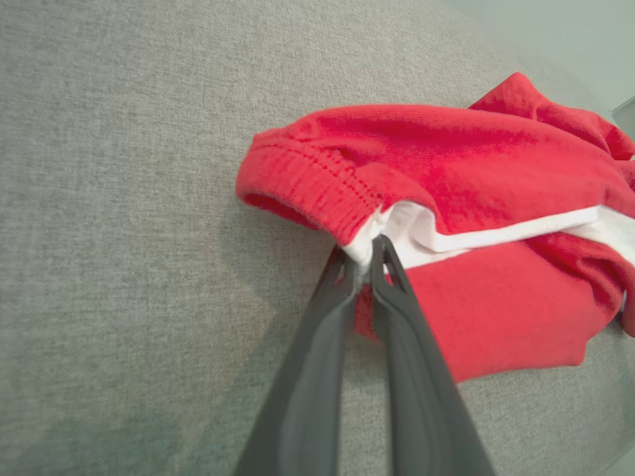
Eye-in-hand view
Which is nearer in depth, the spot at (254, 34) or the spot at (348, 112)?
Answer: The spot at (348, 112).
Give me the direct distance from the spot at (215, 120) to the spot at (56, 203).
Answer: 2.6 inches.
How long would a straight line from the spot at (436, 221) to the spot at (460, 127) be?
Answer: 1.7 inches.
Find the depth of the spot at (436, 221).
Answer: 5.0 inches.
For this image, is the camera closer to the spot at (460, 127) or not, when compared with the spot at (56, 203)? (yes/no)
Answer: No.
